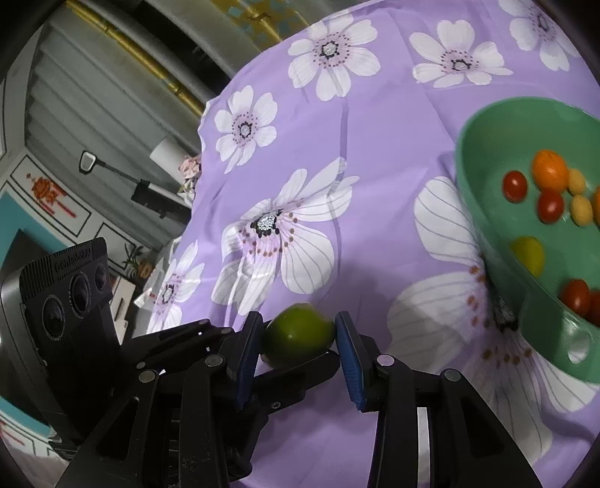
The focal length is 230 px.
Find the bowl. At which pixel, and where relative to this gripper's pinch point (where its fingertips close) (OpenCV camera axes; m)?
(483, 202), offset (0.147, -0.080, 0.008)

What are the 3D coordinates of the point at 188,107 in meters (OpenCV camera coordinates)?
(-0.576, -0.781, 0.922)

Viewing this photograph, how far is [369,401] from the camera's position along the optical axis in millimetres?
64

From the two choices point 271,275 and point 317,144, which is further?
point 317,144

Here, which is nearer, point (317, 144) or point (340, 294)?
point (340, 294)

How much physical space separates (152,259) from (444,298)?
2.571 m

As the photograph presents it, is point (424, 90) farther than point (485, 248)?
Yes

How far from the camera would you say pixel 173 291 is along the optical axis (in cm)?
42.9

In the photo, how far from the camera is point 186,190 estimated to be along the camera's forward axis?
2.467 ft

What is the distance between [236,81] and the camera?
0.507 m

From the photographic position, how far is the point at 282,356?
4.17 inches

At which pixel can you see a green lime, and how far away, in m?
[297, 333], 0.105 m

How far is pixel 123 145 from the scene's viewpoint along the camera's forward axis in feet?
3.608

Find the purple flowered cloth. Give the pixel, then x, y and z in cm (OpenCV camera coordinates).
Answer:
(375, 158), at (9.8, -12.8, 26.7)

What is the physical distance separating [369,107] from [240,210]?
1.037 feet

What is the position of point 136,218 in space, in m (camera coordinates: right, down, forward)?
(-1.565, -0.379, 1.803)

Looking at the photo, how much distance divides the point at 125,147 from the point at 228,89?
117.3 centimetres

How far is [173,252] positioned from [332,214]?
70.7 cm

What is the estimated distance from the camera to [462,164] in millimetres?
103

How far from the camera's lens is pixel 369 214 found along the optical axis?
0.214 meters
